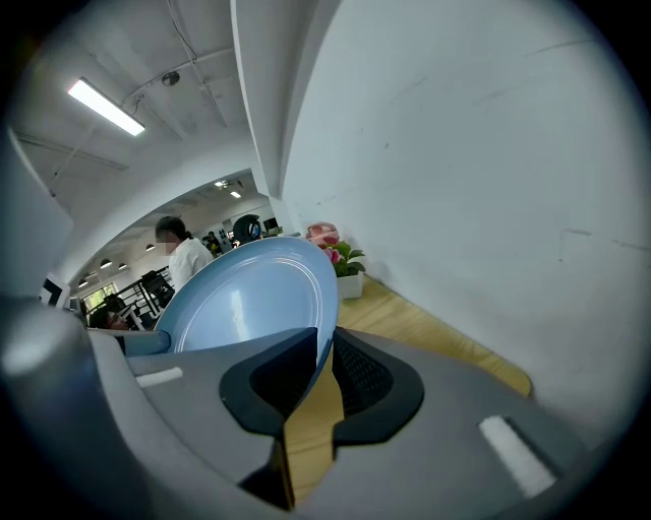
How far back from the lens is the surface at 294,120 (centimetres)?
approx. 50.0 cm
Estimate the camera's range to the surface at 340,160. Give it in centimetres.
approx. 33.7 cm
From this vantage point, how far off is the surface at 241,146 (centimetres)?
approx. 230.1 cm
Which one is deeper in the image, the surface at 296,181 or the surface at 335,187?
the surface at 296,181
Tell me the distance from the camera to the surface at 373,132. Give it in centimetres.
approx. 20.3 cm
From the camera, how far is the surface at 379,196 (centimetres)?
approx. 26.2 cm
